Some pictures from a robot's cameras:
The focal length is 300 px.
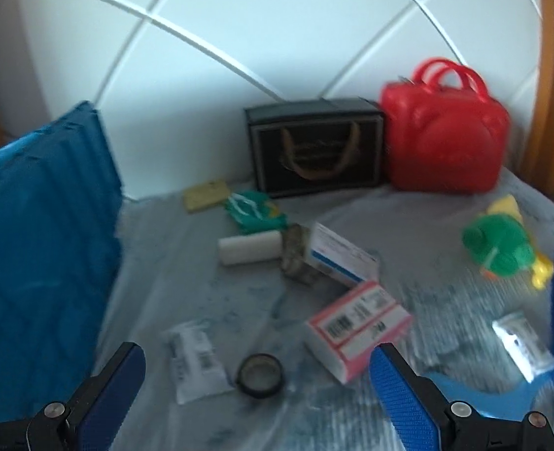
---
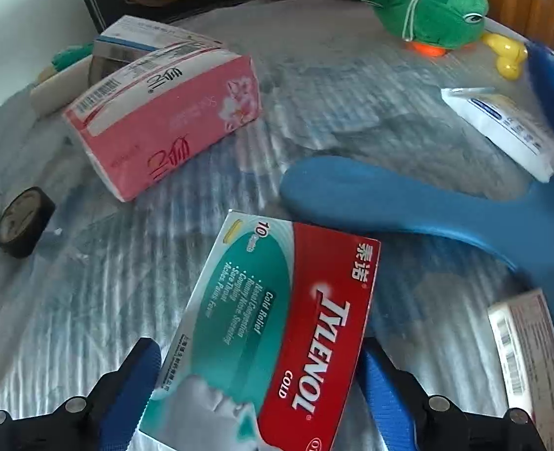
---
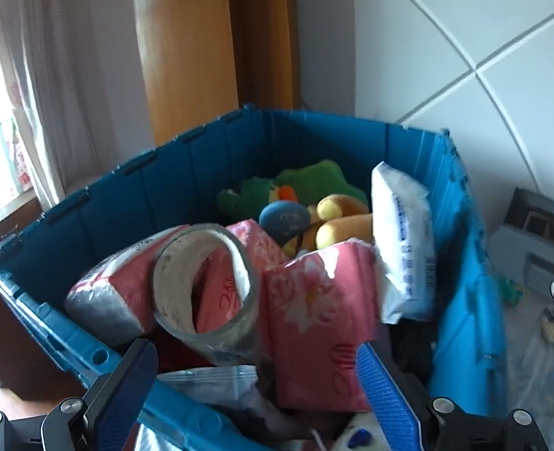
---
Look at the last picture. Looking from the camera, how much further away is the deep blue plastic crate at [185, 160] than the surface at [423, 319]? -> about 23.4 centimeters
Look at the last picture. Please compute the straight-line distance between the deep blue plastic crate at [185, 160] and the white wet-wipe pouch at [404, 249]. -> about 34.9 centimeters
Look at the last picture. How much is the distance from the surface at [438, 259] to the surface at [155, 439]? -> about 42.1 centimeters
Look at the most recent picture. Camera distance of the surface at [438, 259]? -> about 25.9 centimeters
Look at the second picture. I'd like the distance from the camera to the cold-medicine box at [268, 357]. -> about 10.0 centimeters
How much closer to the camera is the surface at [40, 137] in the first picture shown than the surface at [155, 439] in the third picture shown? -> 4.6 centimeters
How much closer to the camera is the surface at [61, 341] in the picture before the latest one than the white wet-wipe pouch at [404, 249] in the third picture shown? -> 6.5 centimeters
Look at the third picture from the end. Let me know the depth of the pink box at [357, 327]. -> about 32.3 centimeters
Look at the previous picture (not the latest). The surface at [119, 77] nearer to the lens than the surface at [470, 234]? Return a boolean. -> false
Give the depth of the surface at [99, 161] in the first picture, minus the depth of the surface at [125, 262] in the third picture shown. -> 20.2 centimeters
